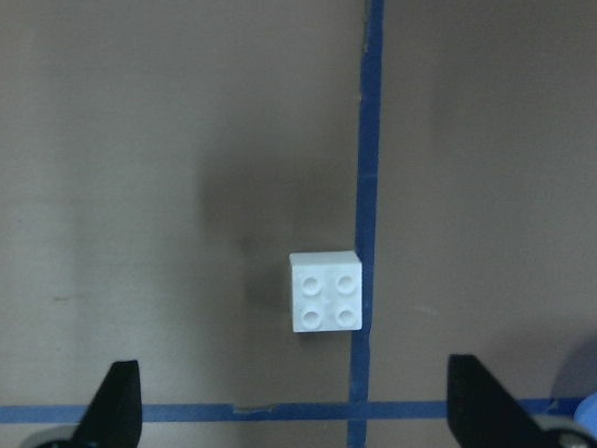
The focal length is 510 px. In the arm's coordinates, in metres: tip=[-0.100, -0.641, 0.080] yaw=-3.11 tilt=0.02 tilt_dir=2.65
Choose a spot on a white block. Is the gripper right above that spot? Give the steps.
White block: at (326, 279)
Where the gripper would land: (274, 281)
Gap right in the image ≈ 0.022 m
Gap up in the image ≈ 0.007 m
Image right, in the arm's axes = (cos(yaw), sin(yaw)) = (cos(-3.11), sin(-3.11)) = (-1.000, -0.032)
Image up, in the arm's axes = (-sin(yaw), cos(yaw)) = (0.032, -1.000)
Move = gap right · image right + gap up · image up = 0.022 · (-1.000, -0.032) + 0.007 · (0.032, -1.000) = (-0.022, -0.008) m
Goal = tip + move = (-0.100, -0.641) + (-0.022, -0.008) = (-0.122, -0.649) m
Length of the move = √((-0.022)² + (-0.008)²) = 0.023 m
Lined up (within 0.02 m)? 0.023 ≥ 0.02, so no
